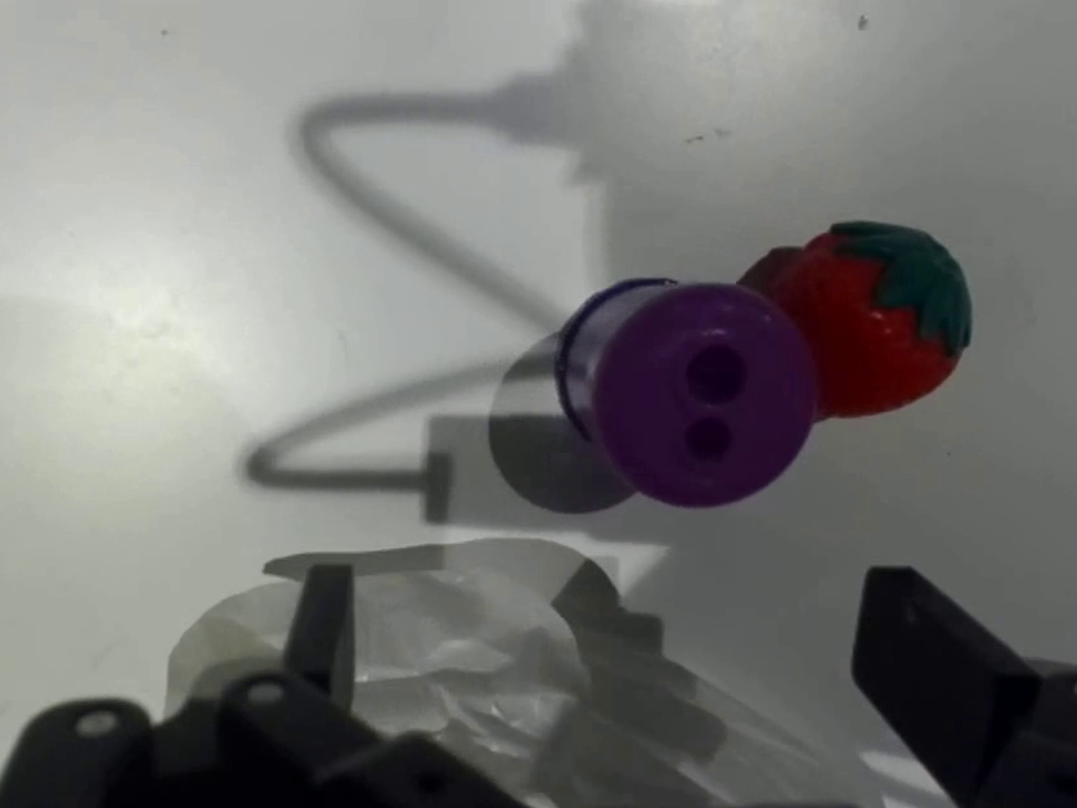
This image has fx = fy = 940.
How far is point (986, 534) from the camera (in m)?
0.25
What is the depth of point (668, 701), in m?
0.25
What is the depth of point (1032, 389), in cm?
24.5
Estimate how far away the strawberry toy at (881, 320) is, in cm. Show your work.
True size ~ 4.3 cm
Opposite edges: (838, 224), (918, 399)
Apparent size = sqrt((918 - 838)**2 + (399 - 224)**2) = 192 px
Distance = focal length * true size / apparent size = 940 * 4.3 / 192 = 21.1 cm
